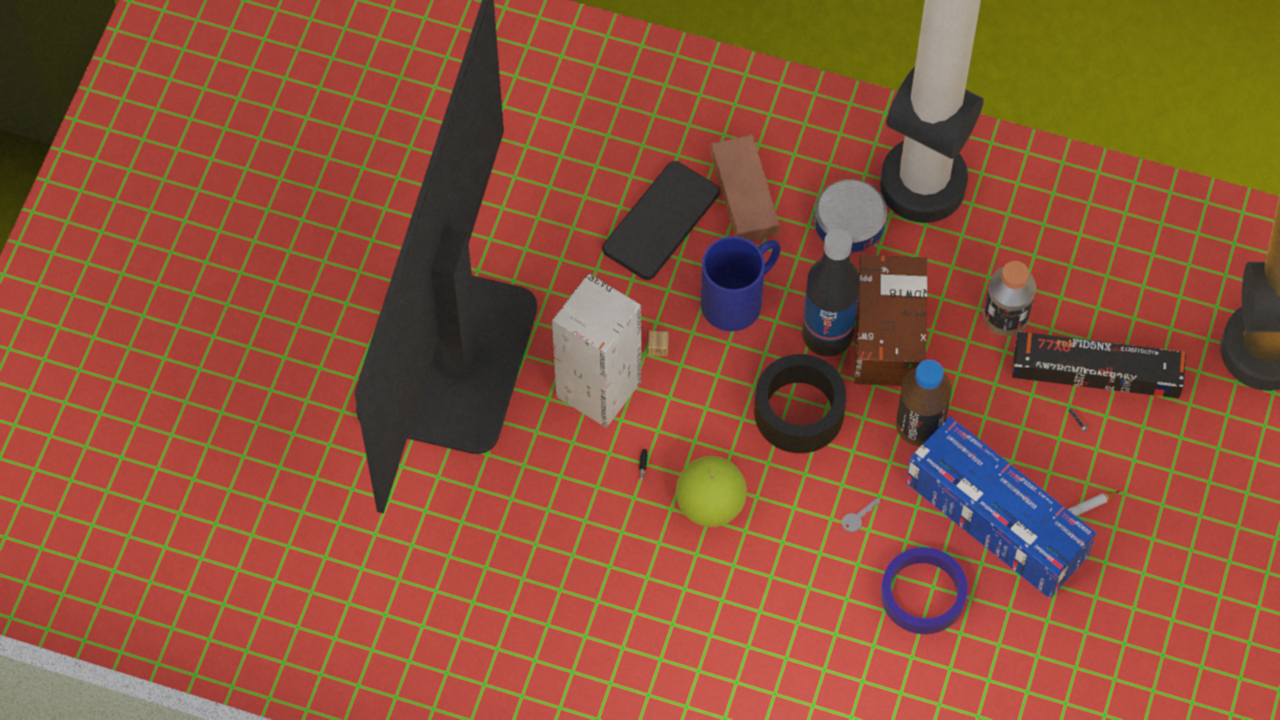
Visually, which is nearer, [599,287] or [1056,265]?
[599,287]

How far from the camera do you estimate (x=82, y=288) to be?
12.418 ft

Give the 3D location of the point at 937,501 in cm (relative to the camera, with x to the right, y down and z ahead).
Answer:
(33.8, 16.1, 364.4)

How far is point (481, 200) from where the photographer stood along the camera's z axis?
370.1 cm

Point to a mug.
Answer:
(735, 281)

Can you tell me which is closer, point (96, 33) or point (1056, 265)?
point (1056, 265)

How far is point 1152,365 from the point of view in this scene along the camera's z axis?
12.140ft

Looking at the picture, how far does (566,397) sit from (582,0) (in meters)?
1.263

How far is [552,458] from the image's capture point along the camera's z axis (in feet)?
12.101

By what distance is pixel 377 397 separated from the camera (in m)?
3.346

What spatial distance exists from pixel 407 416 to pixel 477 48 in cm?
41.6

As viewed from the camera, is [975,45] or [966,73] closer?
[966,73]

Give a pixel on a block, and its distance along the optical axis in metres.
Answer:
[745,188], 3.813 metres

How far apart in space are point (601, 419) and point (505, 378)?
0.125 m

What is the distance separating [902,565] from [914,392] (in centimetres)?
19.6

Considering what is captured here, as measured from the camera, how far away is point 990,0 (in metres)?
4.823

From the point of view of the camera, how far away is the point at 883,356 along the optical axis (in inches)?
144.50

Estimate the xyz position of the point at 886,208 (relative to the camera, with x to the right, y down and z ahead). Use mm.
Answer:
(292, -179, 3795)

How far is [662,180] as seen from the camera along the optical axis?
3.838 metres
